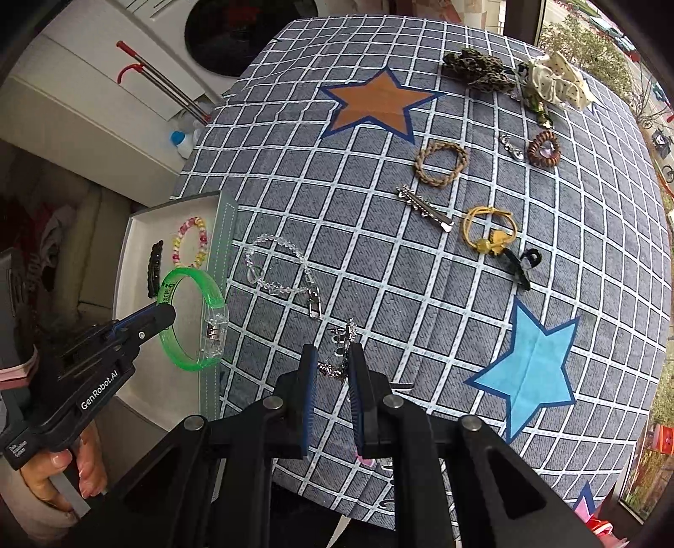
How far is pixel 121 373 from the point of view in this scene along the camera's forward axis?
10.7cm

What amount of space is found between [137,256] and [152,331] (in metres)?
0.265

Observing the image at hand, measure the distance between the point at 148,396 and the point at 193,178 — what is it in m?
0.338

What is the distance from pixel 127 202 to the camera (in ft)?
3.548

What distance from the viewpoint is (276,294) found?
24.9 cm

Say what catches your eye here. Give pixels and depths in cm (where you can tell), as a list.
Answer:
- braided brown ring (441, 162)
- bangle (211, 290)
- yellow hair tie (489, 232)
- brown coil tie (544, 148)
- clear bead chain (280, 269)
- checked cloth (379, 273): 23.2 cm

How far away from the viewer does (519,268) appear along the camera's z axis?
185 millimetres

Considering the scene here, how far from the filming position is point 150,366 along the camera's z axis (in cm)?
29.8

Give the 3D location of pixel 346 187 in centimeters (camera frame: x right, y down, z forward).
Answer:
(1.7, -10.3, 25.3)

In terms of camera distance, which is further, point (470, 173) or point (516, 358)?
point (470, 173)

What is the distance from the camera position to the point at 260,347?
255 millimetres

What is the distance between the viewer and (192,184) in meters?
0.328

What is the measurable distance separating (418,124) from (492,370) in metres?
0.265

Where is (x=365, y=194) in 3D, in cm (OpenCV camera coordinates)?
(3.6, -9.3, 24.5)

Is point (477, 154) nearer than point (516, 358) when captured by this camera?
No

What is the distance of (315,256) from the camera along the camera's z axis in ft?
0.825

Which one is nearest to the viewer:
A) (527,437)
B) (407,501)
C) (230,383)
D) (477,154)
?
(407,501)

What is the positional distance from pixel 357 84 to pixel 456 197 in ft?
0.691
